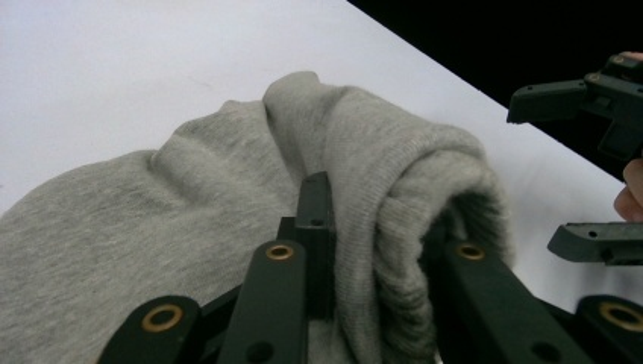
the depth at the point at <490, 114>? 35.0 centimetres.
the depth at the point at <592, 167>? 33.8 centimetres.
the depth at the point at <437, 316>? 7.5 centimetres.
